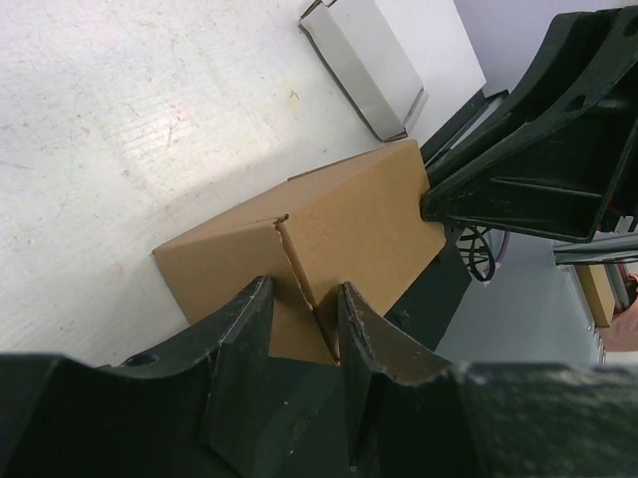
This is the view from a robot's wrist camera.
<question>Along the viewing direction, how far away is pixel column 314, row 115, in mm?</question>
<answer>Roughly 313 millimeters.</answer>
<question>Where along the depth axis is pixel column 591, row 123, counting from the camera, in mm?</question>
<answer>165 millimeters, roughly.</answer>
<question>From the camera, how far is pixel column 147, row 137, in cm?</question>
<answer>It's roughly 21.5 centimeters from the lens.</answer>
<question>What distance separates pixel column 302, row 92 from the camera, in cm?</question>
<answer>It's roughly 30.8 centimeters from the lens.</answer>
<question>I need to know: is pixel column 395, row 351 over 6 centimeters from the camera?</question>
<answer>Yes</answer>
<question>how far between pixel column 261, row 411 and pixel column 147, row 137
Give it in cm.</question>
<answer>It comes to 17.2 centimeters.</answer>
